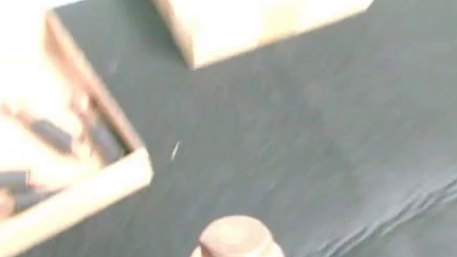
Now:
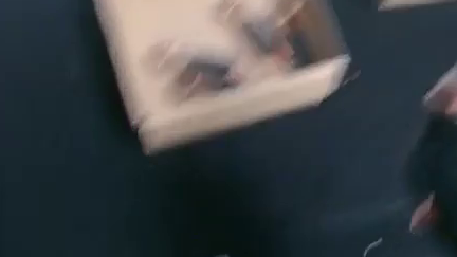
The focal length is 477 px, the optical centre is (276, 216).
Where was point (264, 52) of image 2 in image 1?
[65, 149]
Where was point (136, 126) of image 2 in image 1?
out of view
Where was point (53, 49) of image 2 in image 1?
out of view
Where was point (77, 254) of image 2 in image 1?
out of view
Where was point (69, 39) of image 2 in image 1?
out of view
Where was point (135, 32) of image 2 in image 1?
out of view
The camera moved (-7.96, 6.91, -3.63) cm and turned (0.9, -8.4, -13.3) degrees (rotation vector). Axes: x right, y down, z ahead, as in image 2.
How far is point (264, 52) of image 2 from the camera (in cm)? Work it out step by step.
Same point in image 1: (65, 149)
Lens distortion: small
With the camera's turn undone = (65, 149) rotated by (-0.9, 8.4, 13.3) degrees = (163, 123)
Parallax in x = 163 − 264 = -101 px
Pixels from centre = 163 − 276 = -113 px
Depth = (focal length × move right − pixels from centre × move ahead) ÷ parallax = (477 × (-7.96) − (-113) × (-3.63)) ÷ (-101) = (-3796.92 − 410.19) ÷ (-101) = -4207.11 ÷ (-101) = 41.7 cm
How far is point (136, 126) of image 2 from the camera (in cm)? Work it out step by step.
Same point in image 1: out of view, so can't triangulate
Depth by eye ≈ 38.9 cm
